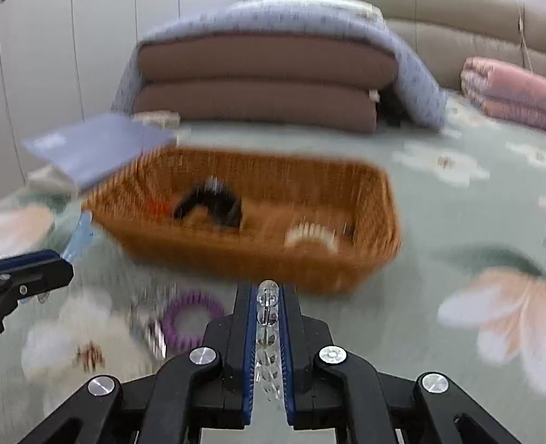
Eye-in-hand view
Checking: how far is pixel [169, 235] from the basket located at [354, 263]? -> 14.1 centimetres or so.
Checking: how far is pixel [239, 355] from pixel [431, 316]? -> 23.0 centimetres or so.
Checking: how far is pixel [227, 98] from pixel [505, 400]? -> 75.1 centimetres or so.
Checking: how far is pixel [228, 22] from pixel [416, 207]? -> 58.5 centimetres or so.
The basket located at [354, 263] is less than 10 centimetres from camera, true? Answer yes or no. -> No.
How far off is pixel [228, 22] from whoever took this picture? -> I'd estimate 66.2 centimetres.
